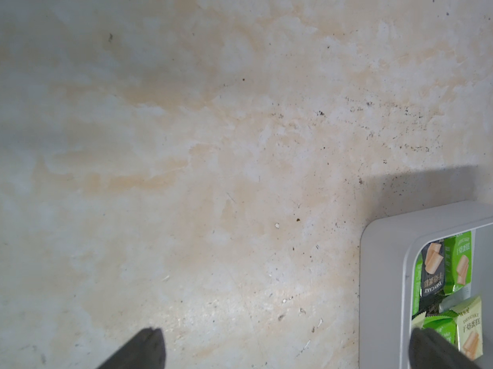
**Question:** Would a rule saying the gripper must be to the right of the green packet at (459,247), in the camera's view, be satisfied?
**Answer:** no

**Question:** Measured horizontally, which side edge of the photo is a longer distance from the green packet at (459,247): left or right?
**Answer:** left

